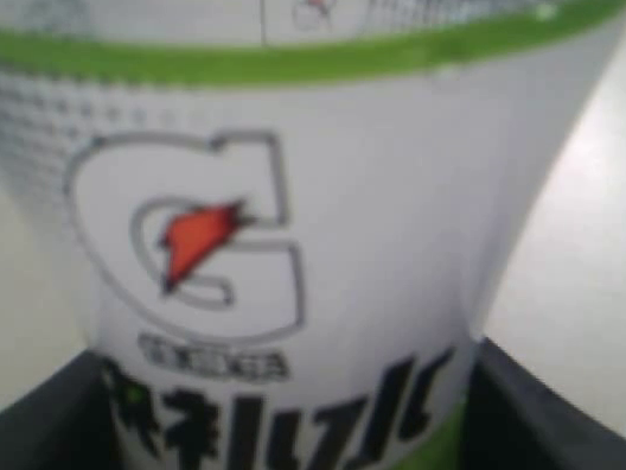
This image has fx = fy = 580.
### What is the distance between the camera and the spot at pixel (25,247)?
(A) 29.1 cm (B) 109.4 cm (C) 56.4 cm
(A)

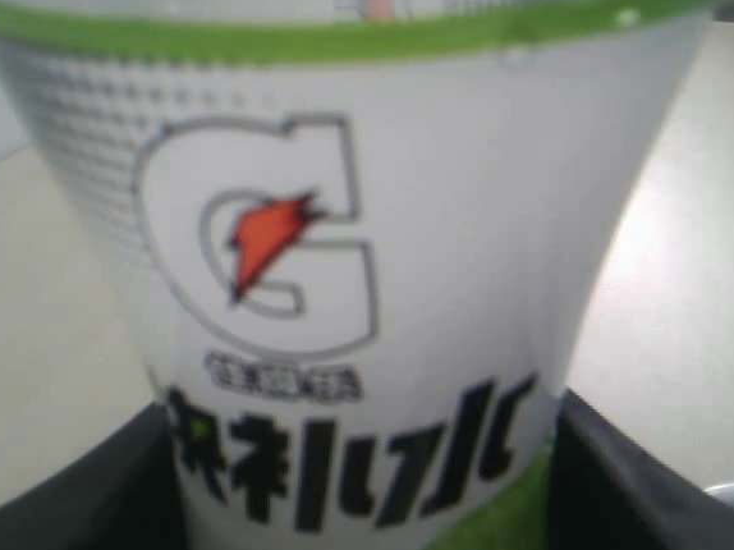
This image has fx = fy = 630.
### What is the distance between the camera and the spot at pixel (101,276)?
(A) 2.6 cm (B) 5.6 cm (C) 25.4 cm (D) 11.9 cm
(C)

